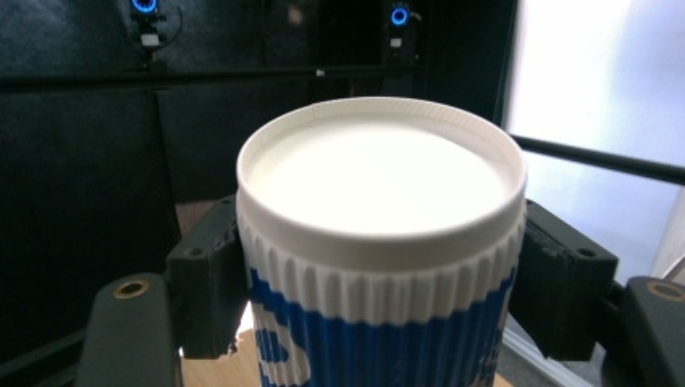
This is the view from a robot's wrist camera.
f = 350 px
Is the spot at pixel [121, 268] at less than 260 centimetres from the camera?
Yes.
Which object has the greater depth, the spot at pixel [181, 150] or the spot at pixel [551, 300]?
spot at pixel [181, 150]
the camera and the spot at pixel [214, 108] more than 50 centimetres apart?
Yes.
